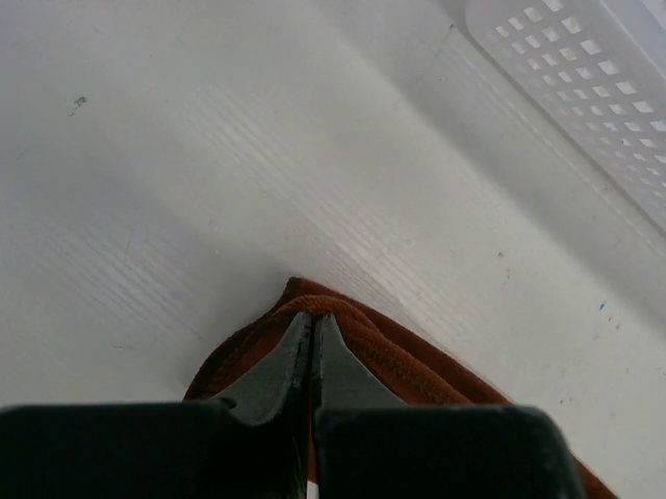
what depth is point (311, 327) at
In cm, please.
12.7 cm
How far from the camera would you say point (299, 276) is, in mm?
206 mm
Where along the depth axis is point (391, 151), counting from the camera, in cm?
21.0 cm
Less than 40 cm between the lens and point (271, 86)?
yes
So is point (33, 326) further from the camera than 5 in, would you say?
yes
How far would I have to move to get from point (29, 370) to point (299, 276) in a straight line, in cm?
13.1 cm
